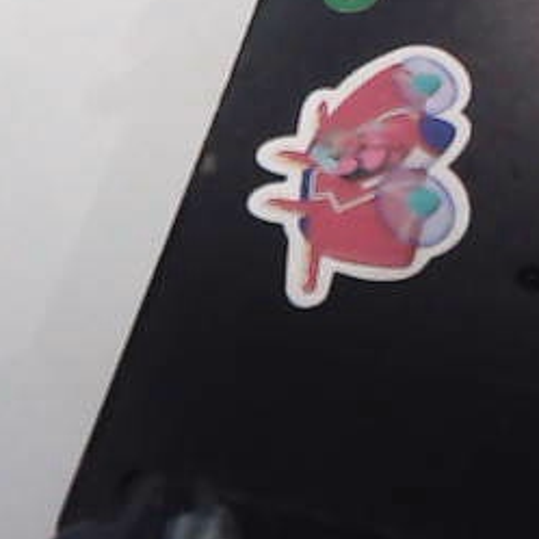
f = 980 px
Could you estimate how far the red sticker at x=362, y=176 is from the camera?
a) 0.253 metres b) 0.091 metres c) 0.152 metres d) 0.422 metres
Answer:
c)
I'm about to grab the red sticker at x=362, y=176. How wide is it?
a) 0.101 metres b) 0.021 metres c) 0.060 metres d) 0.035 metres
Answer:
d)
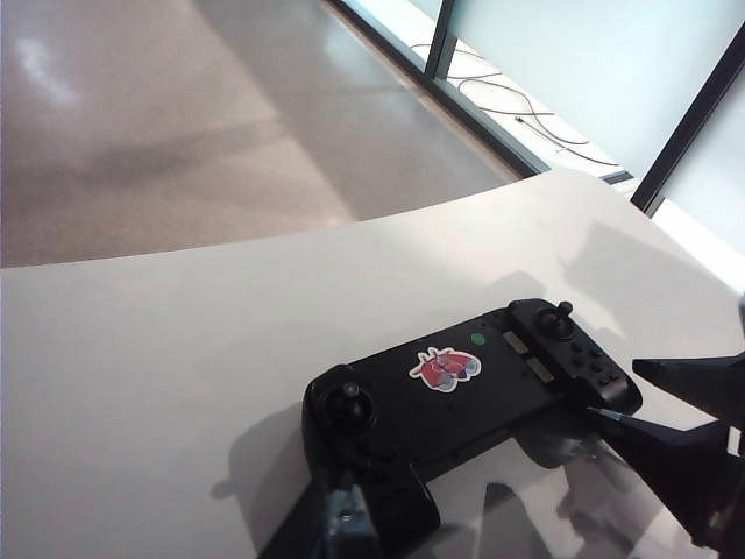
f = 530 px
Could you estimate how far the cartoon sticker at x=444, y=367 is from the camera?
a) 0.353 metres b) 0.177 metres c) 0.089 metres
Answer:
a)
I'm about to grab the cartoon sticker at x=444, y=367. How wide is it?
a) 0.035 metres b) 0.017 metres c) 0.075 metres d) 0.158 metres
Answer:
a)
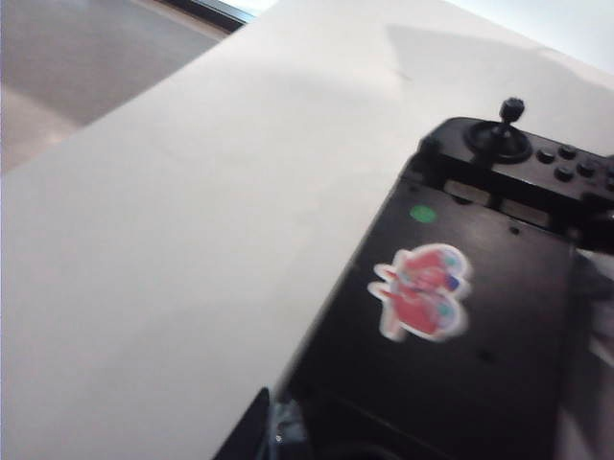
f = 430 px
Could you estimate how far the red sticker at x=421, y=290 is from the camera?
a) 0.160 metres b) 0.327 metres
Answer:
a)
